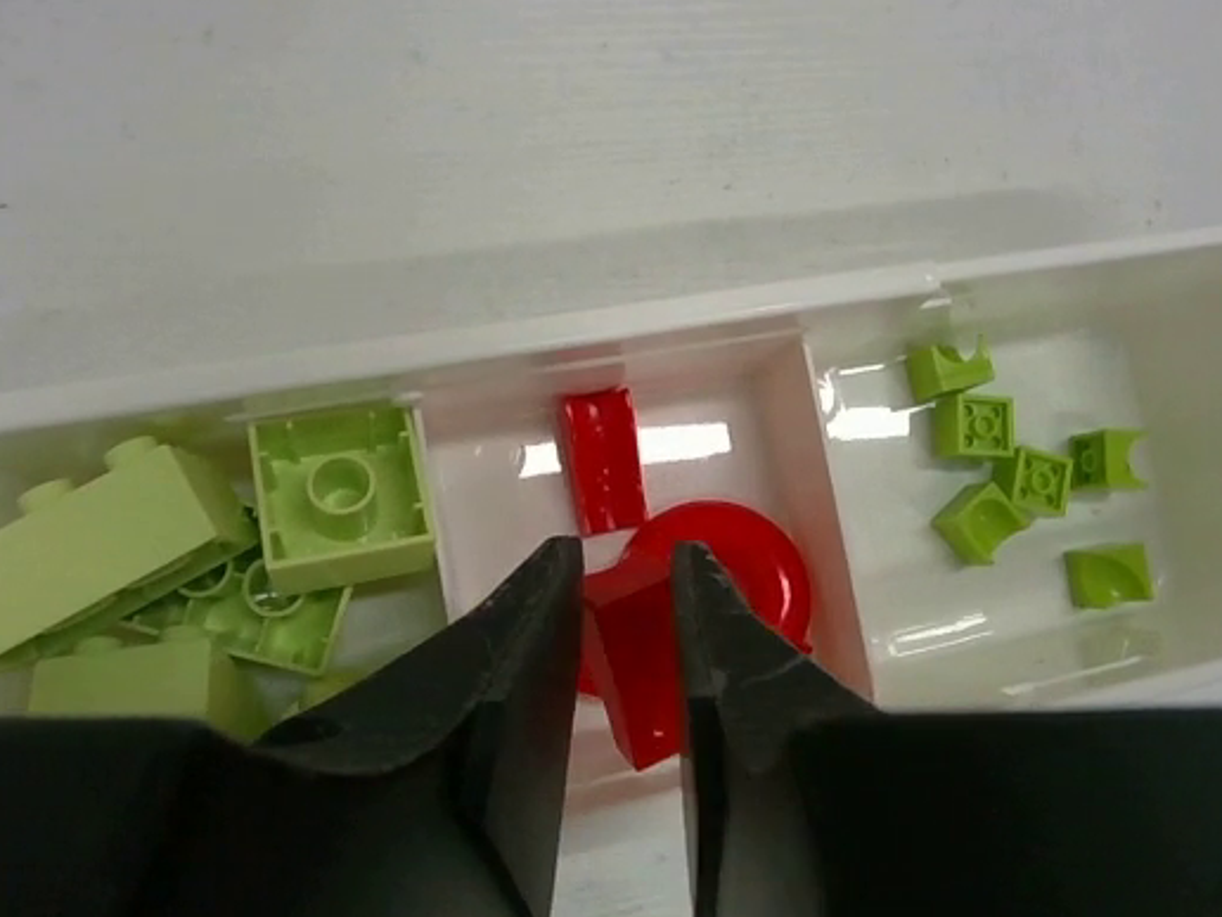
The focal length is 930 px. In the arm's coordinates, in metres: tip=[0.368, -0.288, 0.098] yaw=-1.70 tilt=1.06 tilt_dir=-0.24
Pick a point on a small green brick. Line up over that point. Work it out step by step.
Small green brick: pixel (972, 422)
Spot straight below the gripper: (588, 577)
Gap right in the image ≈ 0.100 m
Gap up in the image ≈ 0.040 m
Image right, in the arm's axes = (cos(yaw), sin(yaw)) = (cos(-1.70), sin(-1.70)) = (-0.129, -0.992)
Image up, in the arm's axes = (-sin(yaw), cos(yaw)) = (0.992, -0.129)
Move = gap right · image right + gap up · image up = 0.100 · (-0.129, -0.992) + 0.040 · (0.992, -0.129) = (0.027, -0.104) m
Goal = tip + move = (0.368, -0.288) + (0.027, -0.104) = (0.395, -0.392) m
Length of the move = √(0.027² + (-0.104)²) = 0.107 m
Lined up before moving (within 0.02 m)? 0.107 ≥ 0.02, so no
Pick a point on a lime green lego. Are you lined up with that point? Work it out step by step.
Lime green lego: pixel (88, 553)
Spot straight below the gripper: (588, 577)
Gap right in the image ≈ -0.092 m
Gap up in the image ≈ 0.002 m
Image right, in the arm's axes = (cos(yaw), sin(yaw)) = (cos(-1.70), sin(-1.70)) = (-0.129, -0.992)
Image up, in the arm's axes = (-sin(yaw), cos(yaw)) = (0.992, -0.129)
Move = gap right · image right + gap up · image up = -0.092 · (-0.129, -0.992) + 0.002 · (0.992, -0.129) = (0.014, 0.091) m
Goal = tip + move = (0.368, -0.288) + (0.014, 0.091) = (0.382, -0.197) m
Length of the move = √(0.014² + 0.091²) = 0.092 m
Lined up (within 0.02 m)? 0.092 ≥ 0.02, so no
